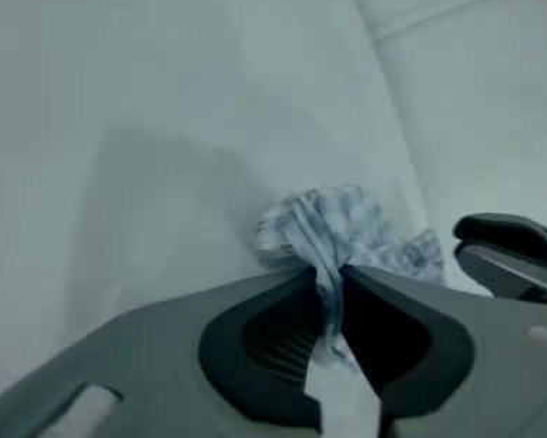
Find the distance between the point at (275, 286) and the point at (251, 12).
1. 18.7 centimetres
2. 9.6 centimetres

1

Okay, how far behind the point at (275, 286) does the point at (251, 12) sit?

2.2 centimetres

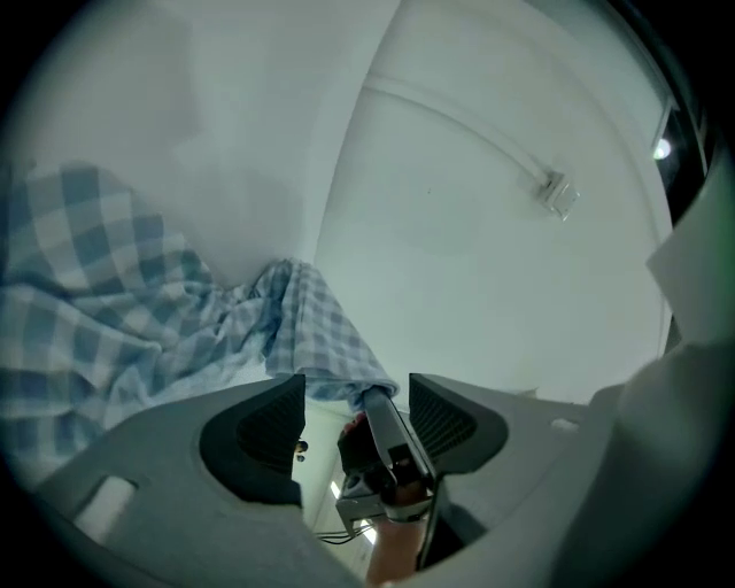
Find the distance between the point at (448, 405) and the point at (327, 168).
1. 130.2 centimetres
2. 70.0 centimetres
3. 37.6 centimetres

3

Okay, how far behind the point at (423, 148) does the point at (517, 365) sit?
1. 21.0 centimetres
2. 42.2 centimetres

2

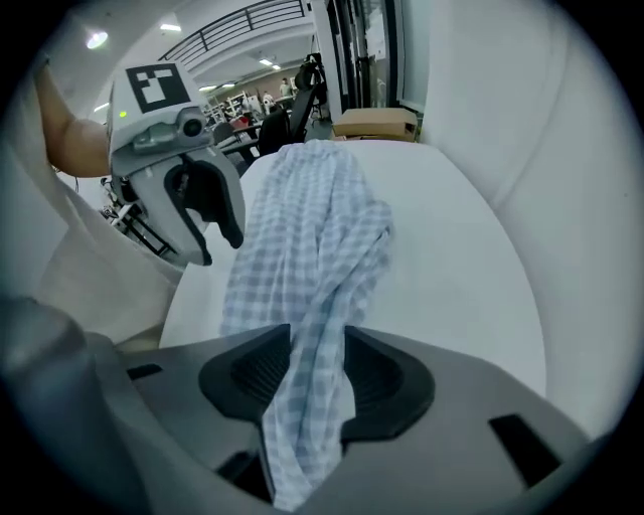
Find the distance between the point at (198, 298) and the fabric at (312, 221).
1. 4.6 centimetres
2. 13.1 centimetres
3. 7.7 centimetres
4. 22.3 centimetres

4

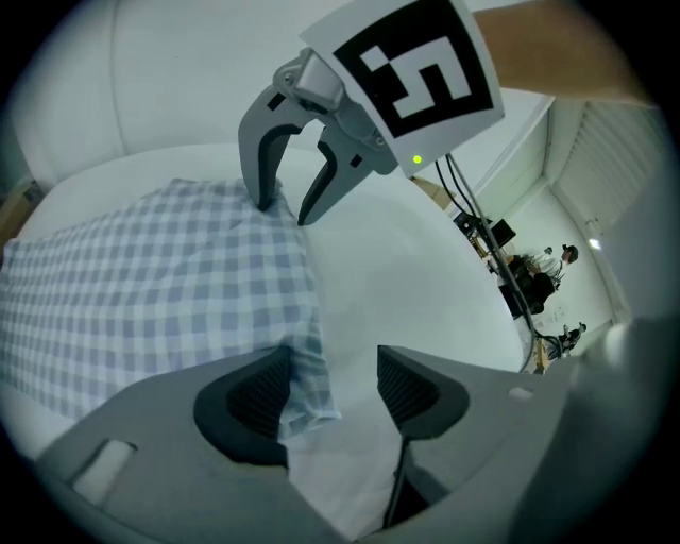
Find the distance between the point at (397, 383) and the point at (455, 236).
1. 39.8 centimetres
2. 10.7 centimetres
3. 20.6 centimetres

1

